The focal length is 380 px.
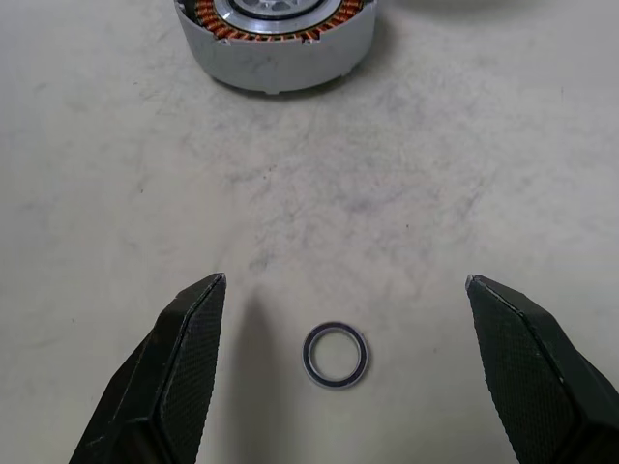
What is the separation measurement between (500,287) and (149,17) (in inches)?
7.37

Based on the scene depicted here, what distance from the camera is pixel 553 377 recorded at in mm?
65

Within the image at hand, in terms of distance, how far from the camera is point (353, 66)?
0.16 meters

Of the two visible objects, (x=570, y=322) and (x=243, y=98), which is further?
(x=243, y=98)

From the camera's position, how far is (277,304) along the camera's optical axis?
0.12 m

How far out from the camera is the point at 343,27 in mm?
133

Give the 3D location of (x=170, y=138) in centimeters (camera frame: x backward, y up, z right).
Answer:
(-14.5, 3.6, -5.1)

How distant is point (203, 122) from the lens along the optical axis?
14.8 centimetres

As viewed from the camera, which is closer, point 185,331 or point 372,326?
point 185,331

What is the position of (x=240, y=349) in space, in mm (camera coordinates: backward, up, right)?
(-110, -34, -19)

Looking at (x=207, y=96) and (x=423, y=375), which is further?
(x=207, y=96)

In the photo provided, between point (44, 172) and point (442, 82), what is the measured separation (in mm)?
158

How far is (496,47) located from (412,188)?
84 millimetres

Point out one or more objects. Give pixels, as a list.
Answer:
- small ring [336,355]

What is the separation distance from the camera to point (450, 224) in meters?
0.13

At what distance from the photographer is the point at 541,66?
0.517 ft

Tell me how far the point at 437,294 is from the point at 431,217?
2.7cm

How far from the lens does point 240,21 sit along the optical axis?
13.6 centimetres
